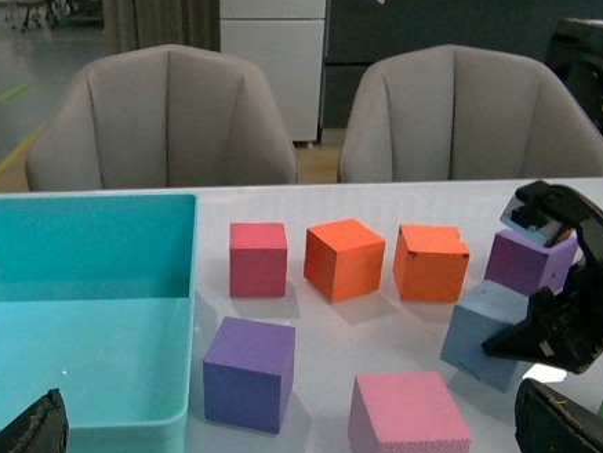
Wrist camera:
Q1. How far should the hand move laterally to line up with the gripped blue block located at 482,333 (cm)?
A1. 19 to the right

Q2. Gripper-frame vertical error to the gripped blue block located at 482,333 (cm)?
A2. 19 down

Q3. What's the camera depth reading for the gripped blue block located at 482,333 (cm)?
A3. 43

